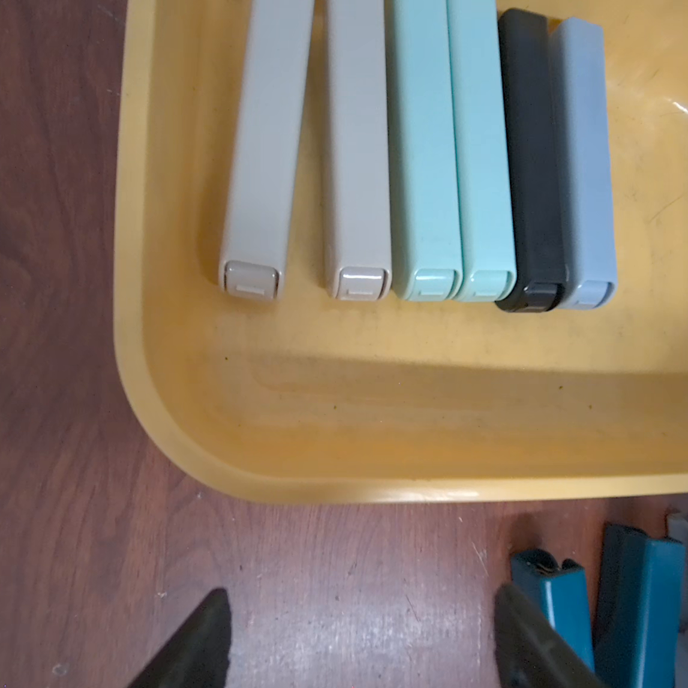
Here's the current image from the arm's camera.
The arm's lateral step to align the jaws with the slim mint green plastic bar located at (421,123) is 2.5 centimeters to the right.
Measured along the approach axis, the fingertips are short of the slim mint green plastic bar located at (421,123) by 15.4 centimeters.
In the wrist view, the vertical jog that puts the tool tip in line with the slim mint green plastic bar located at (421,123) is 9.7 centimeters up.
